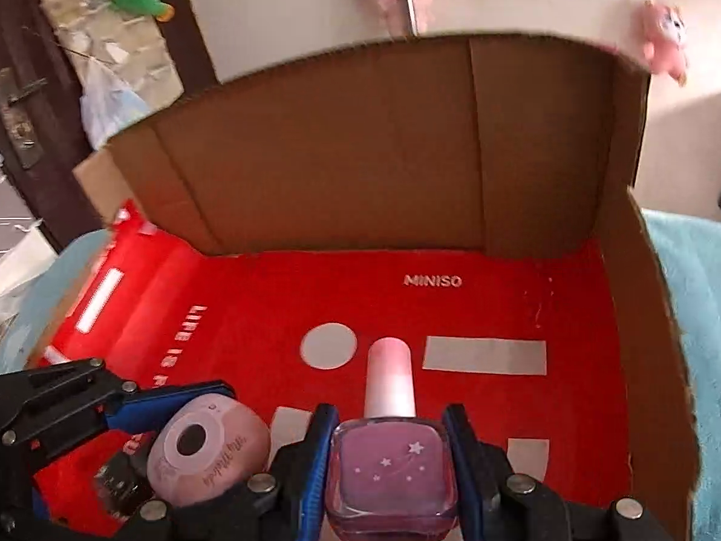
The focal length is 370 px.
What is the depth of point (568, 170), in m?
0.17
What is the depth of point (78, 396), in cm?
10.9
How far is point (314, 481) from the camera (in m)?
0.08
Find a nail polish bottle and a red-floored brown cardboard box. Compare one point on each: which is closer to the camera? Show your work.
Nail polish bottle: pixel (389, 491), depth ≈ 8.7 cm
Red-floored brown cardboard box: pixel (503, 144), depth ≈ 16.5 cm
Depths: 8.7 < 16.5
Closer: nail polish bottle
